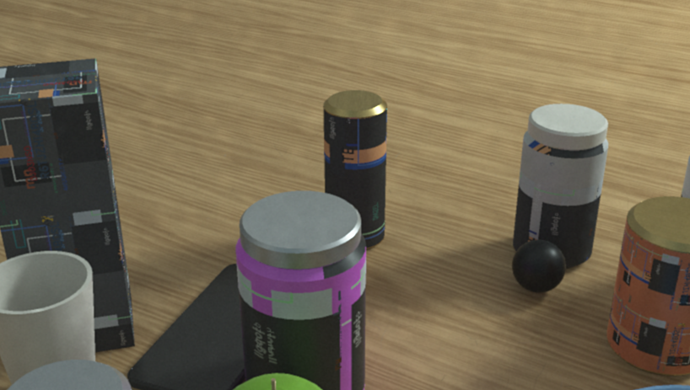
Is the can at pixel (358, 157) or the box at pixel (60, 179) the nearer one?
The box is closer to the camera.

I wonder if the ball at pixel (538, 266) is further away from the camera than the spot at pixel (335, 2).
no

what depth is the jar at pixel (304, 291) at
No need to be exact.
About 53 cm.

Kindly provide the distance between the jar at pixel (304, 291) and the ball at pixel (538, 266). No need to be exact.
Best guess: 24 cm.

What is the depth value of the spot at pixel (416, 83)? No need to be exact.
I'd say 112 cm.

Distance from camera: which is greater, the spot at pixel (37, 252) or the spot at pixel (133, 15)?
That would be the spot at pixel (133, 15).

